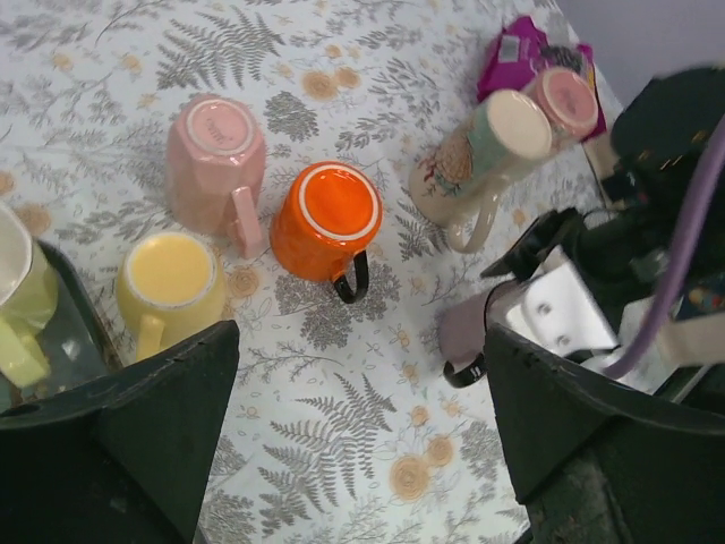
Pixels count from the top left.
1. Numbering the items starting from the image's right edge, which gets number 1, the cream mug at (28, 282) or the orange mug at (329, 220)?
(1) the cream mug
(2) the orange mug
2
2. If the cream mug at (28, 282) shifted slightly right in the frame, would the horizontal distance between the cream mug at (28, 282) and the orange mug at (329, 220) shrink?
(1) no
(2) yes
2
